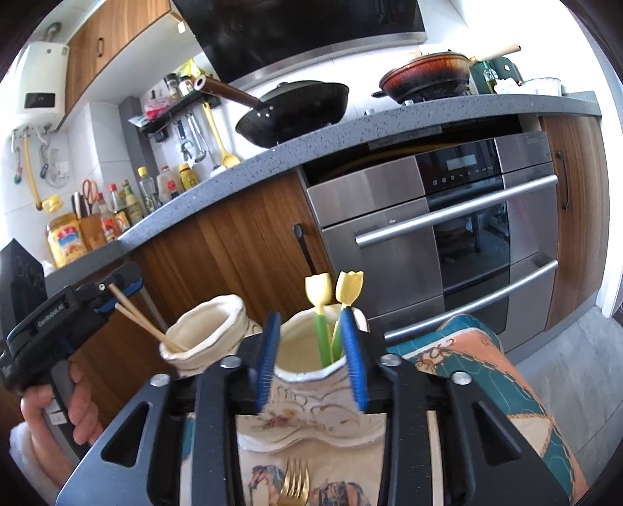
**Give me the range from the camera to the steel oven seen at (x=448, y=241).**
Around 0.411 metres.

**Say the depth of the patterned cloth seen at (x=487, y=362).**
Roughly 0.184 metres from the viewpoint.

**please estimate depth for the grey counter seen at (x=351, y=129)**
It's roughly 0.332 metres from the lens.

**If I'm looking through this camera, how far away is the spot at (x=231, y=128)?**
The spot at (x=231, y=128) sits about 0.870 metres away.

**Is the spot at (x=351, y=228) less than 0.2 metres from the camera? Answer yes or no.**
No.

**In this image, which is closer: the spot at (x=429, y=85) or the spot at (x=308, y=417)?**
The spot at (x=308, y=417) is closer.

**Which is the more distant of the red pan seen at (x=428, y=74) and the spot at (x=132, y=103)?**
The spot at (x=132, y=103) is the more distant one.

**Along the viewing direction, how far away is the spot at (x=132, y=223)?**
It's roughly 0.708 metres from the lens.

